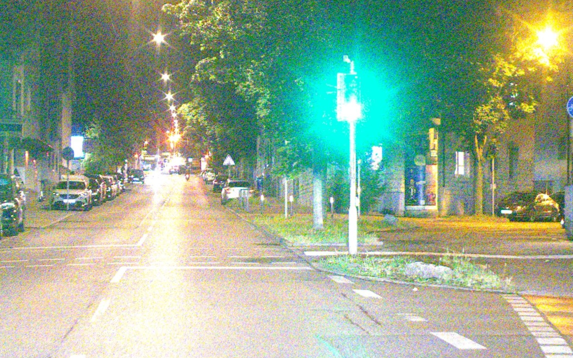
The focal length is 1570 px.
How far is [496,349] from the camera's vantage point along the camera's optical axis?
1422cm

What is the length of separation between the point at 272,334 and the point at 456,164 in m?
60.5

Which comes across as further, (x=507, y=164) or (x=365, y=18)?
(x=507, y=164)

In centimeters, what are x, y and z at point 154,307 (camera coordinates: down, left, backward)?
(150, 155, -1834)

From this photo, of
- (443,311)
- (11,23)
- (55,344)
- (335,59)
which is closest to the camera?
(55,344)

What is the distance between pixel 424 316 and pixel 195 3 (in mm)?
23160

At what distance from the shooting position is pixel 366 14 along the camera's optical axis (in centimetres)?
3608

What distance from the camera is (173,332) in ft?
50.7

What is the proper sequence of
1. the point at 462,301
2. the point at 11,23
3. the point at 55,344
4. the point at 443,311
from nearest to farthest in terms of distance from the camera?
the point at 55,344
the point at 443,311
the point at 462,301
the point at 11,23

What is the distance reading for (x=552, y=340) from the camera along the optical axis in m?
15.1

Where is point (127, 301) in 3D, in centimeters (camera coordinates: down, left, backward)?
(148, 193, -1905)

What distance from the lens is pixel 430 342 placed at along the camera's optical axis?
14.6 m

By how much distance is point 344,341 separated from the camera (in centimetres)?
1477

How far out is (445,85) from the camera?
37869 millimetres

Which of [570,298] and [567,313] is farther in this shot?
[570,298]

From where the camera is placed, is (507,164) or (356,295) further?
(507,164)

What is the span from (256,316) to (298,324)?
0.83m

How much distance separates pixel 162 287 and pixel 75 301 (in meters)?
2.84

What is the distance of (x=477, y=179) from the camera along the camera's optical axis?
253 ft

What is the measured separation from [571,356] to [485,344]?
1.13 meters

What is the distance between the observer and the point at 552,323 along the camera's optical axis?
56.0 feet

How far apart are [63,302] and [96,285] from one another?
2590 millimetres

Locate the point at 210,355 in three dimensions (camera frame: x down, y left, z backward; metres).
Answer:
(1.50, 0.65, -13.35)
